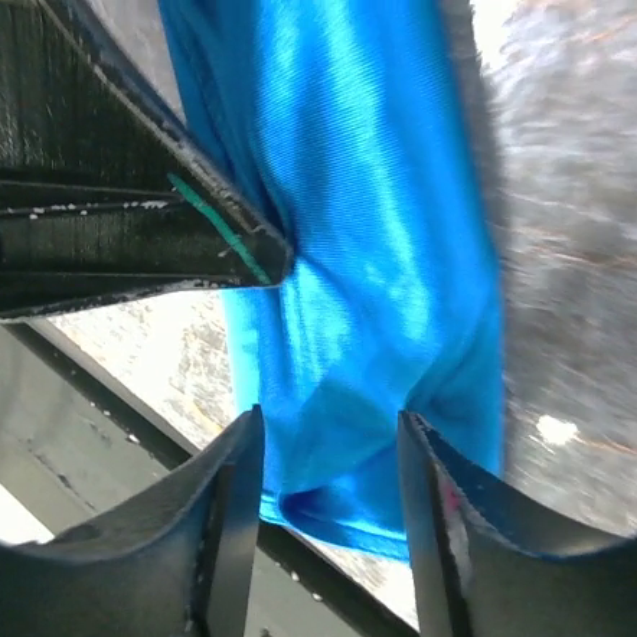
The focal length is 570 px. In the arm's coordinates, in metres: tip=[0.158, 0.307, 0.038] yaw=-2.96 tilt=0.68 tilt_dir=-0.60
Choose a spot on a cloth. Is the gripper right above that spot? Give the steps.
Cloth: at (322, 103)
Spot straight below the gripper: (353, 403)
Offset right in the image ~ -0.011 m
Offset up in the image ~ 0.078 m
Image right, in the arm's axes = (cos(yaw), sin(yaw)) = (cos(-2.96), sin(-2.96)) = (-0.984, -0.181)
Image up, in the arm's axes = (-sin(yaw), cos(yaw)) = (0.181, -0.984)
Move = offset right * image right + offset up * image up = -0.011 * (-0.984, -0.181) + 0.078 * (0.181, -0.984) = (0.025, -0.075) m
Target = tip + move = (0.158, 0.307) + (0.025, -0.075) = (0.183, 0.232) m
Distance to move = sqrt(0.025**2 + (-0.075)**2) = 0.079 m
Lined up (within 0.02 m)? 0.079 >= 0.02, so no
